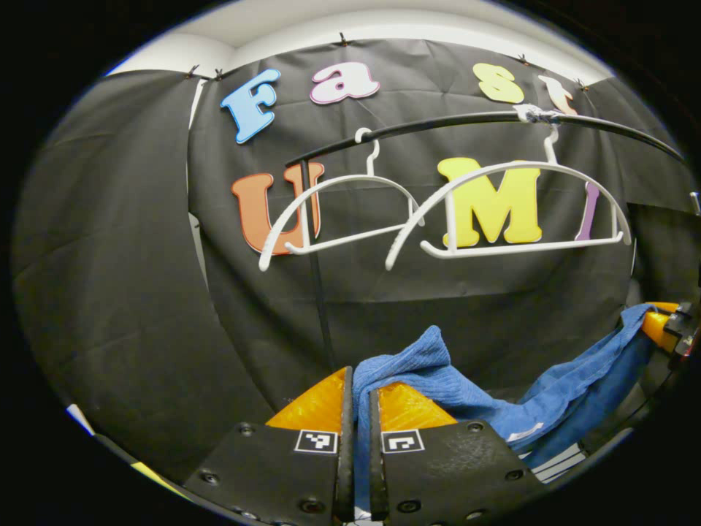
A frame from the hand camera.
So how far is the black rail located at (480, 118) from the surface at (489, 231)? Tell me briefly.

The black rail located at (480, 118) and the surface at (489, 231) are 47.6 centimetres apart.

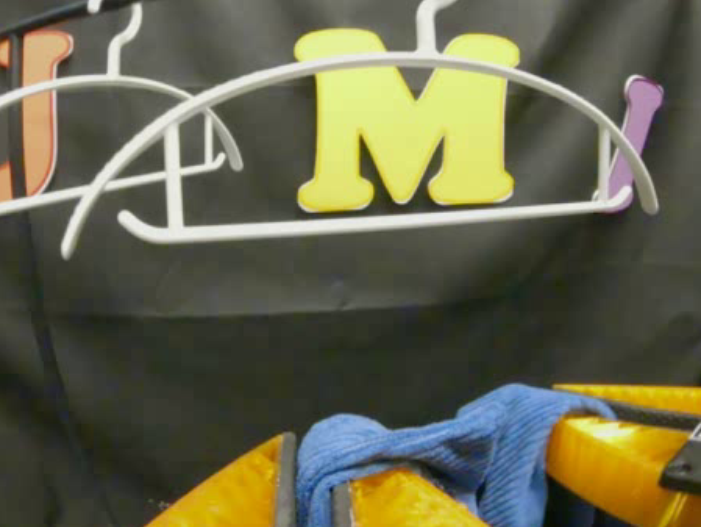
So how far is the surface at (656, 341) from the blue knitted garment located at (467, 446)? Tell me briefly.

The surface at (656, 341) and the blue knitted garment located at (467, 446) are 87.2 centimetres apart.

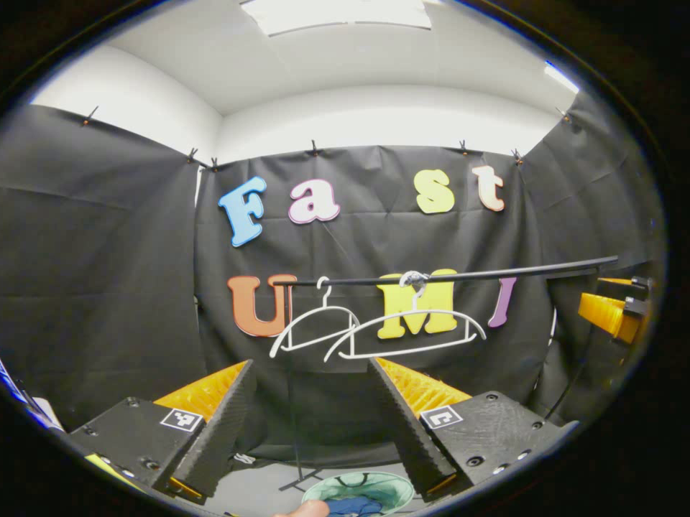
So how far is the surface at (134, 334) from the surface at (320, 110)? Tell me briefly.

The surface at (134, 334) and the surface at (320, 110) are 242.5 centimetres apart.

